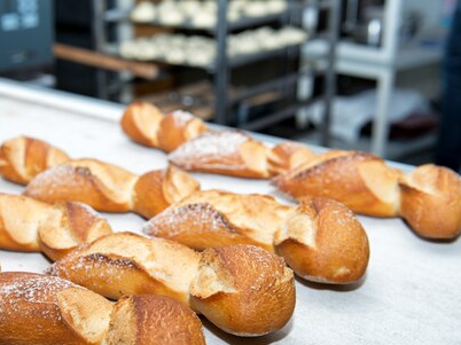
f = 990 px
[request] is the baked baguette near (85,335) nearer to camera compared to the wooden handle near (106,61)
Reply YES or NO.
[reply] YES
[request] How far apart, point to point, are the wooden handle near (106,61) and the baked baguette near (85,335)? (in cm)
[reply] 110.5
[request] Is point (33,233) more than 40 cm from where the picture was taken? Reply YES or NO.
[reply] YES
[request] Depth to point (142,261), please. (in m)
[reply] 0.860
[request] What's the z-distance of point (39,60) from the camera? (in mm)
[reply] 1768
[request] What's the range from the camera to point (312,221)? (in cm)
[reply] 89.3
